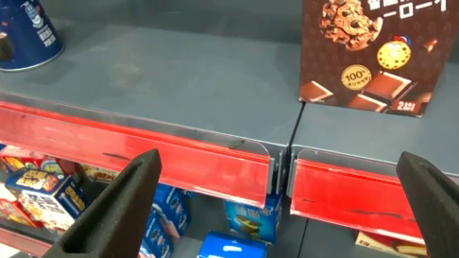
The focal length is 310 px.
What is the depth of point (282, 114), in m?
0.239
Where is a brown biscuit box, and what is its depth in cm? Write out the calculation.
Pixel: (379, 42)
Opposite edges: (302, 51), (447, 58)
Size in the image = sqrt((447 - 302)^2 + (58 - 51)^2) = 145 px
True size: about 9.1 cm
Depth = focal length * true size / size in the image = 310 * 9.1 / 145 = 19.5 cm
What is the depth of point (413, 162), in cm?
11.3
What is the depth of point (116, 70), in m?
0.293
